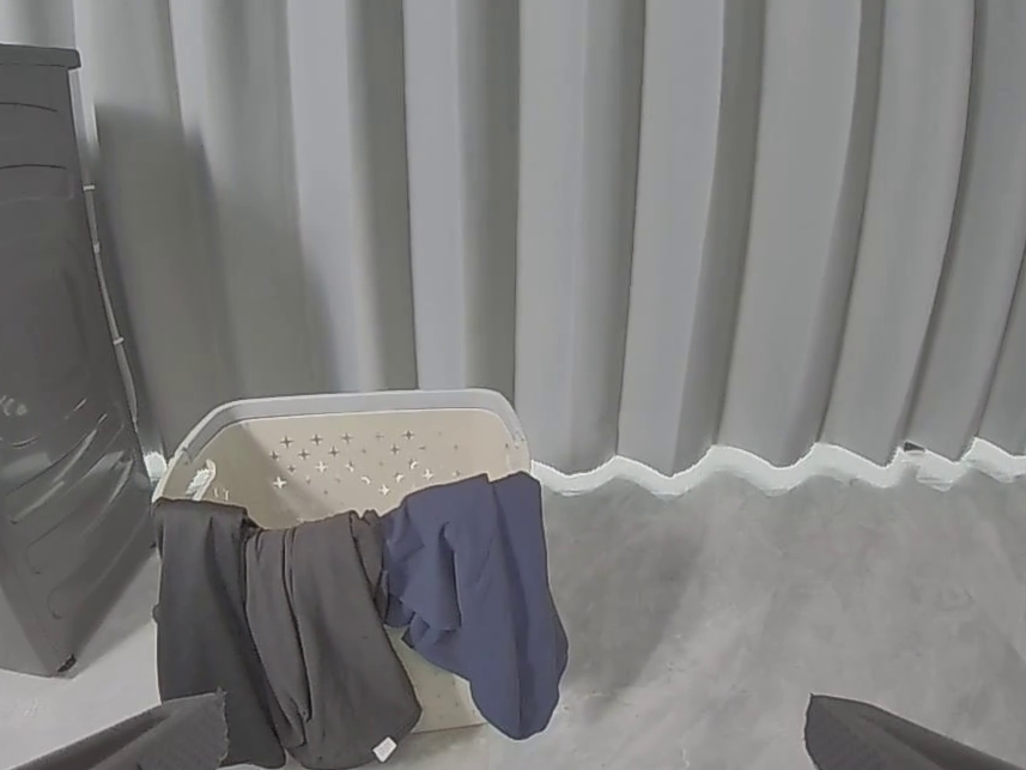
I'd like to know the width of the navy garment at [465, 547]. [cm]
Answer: 15.0
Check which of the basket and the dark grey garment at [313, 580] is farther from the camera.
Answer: basket
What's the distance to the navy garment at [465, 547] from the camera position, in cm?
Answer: 53.3
